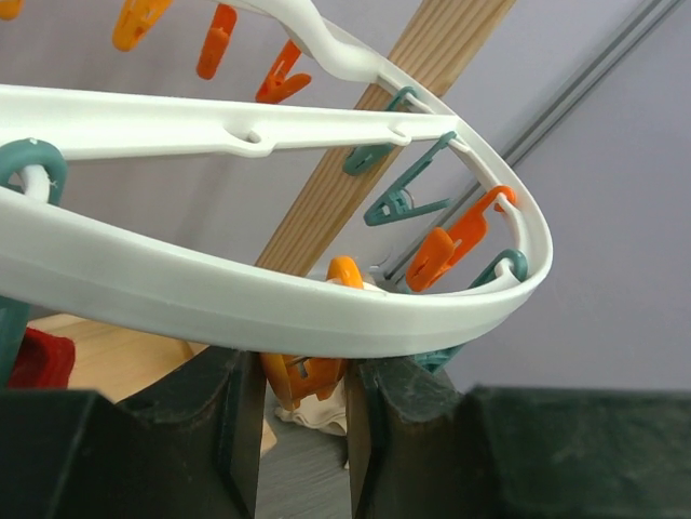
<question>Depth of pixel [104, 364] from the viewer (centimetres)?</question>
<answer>52.5</answer>
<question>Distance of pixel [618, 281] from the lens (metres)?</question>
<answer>0.697</answer>
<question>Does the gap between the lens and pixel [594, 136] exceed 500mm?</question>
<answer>Yes.</answer>
